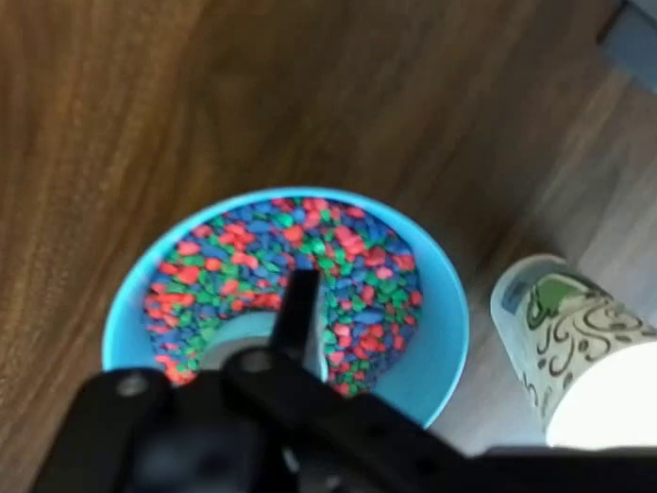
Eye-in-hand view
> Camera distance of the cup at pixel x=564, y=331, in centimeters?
34.9 centimeters
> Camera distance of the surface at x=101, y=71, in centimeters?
32.8 centimeters
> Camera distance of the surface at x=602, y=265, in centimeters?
42.8 centimeters
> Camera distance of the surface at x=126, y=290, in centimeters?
30.8 centimeters
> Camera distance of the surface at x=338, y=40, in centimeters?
33.8 centimeters
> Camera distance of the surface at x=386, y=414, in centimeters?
9.5 centimeters
